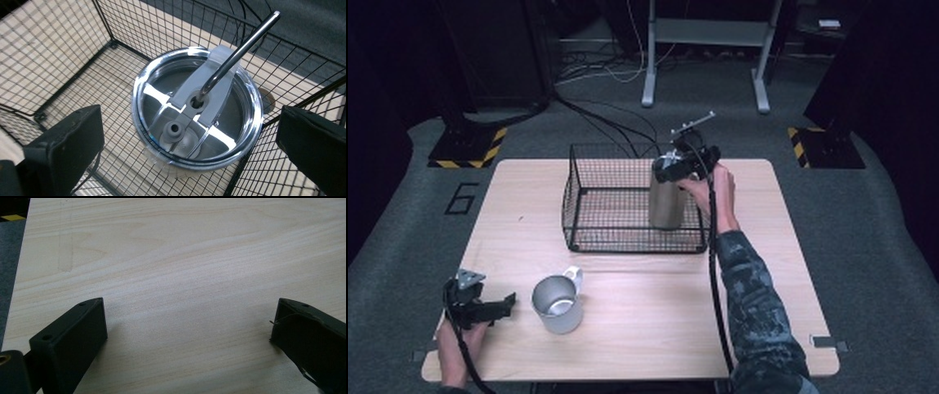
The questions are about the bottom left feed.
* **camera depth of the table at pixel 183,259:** 12.3 centimetres
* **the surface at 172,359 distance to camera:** 9.5 centimetres
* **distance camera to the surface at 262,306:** 10.7 centimetres
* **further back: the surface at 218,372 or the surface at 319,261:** the surface at 319,261
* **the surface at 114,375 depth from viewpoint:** 9.2 centimetres
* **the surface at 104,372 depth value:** 9.3 centimetres
